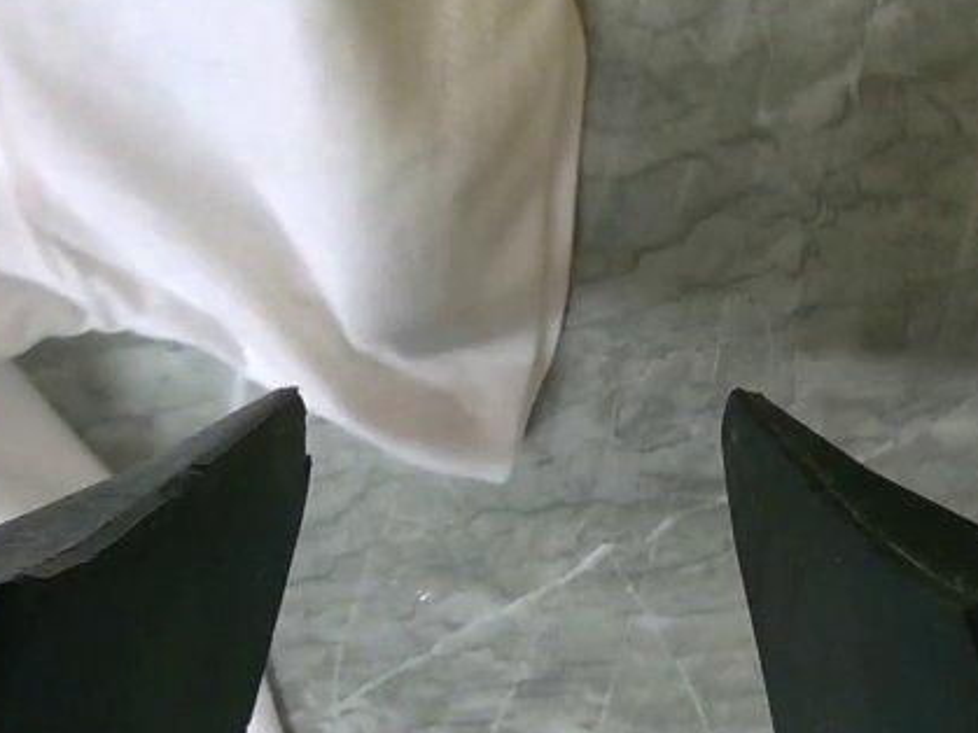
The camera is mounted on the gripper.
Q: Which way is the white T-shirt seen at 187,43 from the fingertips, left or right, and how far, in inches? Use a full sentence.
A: The left/right displacement of the white T-shirt seen at 187,43 relative to the tool tip is 2.0 inches to the left.
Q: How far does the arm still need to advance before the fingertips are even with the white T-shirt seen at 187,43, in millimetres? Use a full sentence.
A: Along the tool axis, the white T-shirt seen at 187,43 sits beyond the tool tip by 39 millimetres.
